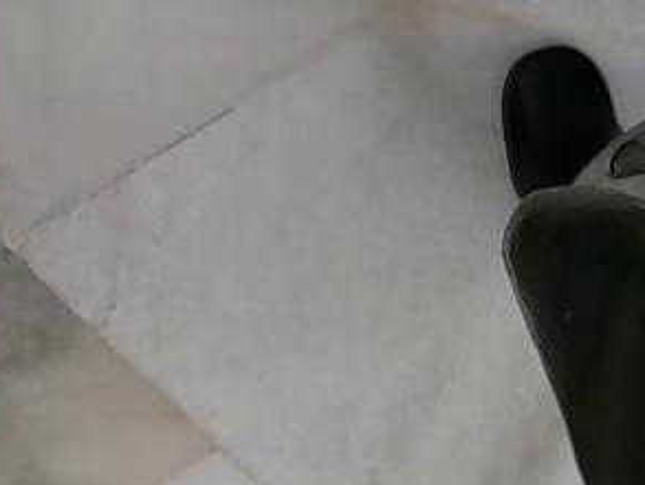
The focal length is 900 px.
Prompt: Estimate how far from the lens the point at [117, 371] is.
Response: 27.5 inches from the camera.

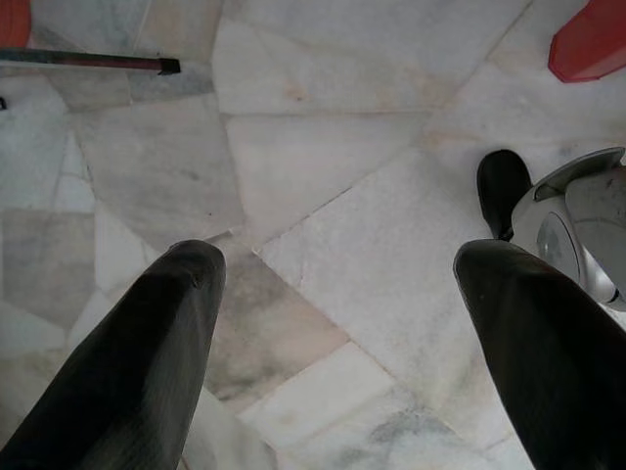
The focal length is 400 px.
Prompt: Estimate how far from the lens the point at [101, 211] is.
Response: 30.5 inches from the camera.

